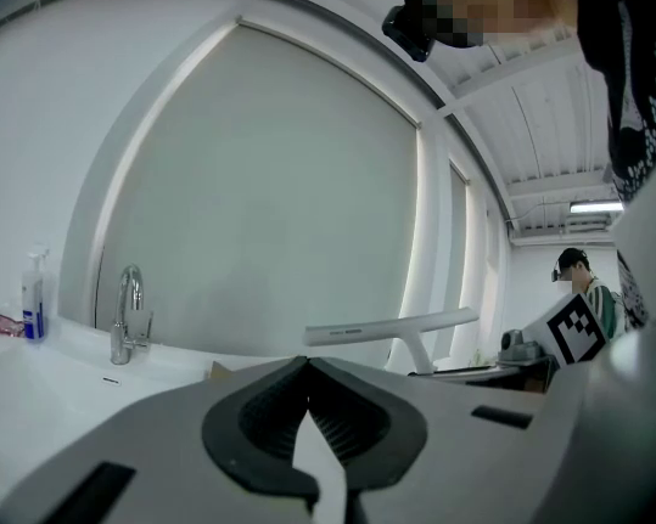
The range from the camera to the spot at pixel (x=216, y=192) is 55 centimeters.
The spot at pixel (x=465, y=350) and the spot at pixel (x=216, y=192) sit about 185 centimeters from each other.
Of the spot at pixel (x=416, y=226) and the spot at pixel (x=181, y=204), the camera is farther from the spot at pixel (x=416, y=226).
The camera sees the spot at pixel (x=465, y=350) at a depth of 118 centimeters.
The spot at pixel (x=358, y=319) appears at a camera distance of 86 centimeters.
The distance between the lens and the spot at pixel (x=265, y=356) is 65 centimeters.
From the spot at pixel (x=321, y=128) to the spot at pixel (x=416, y=226) it is 72 centimeters.
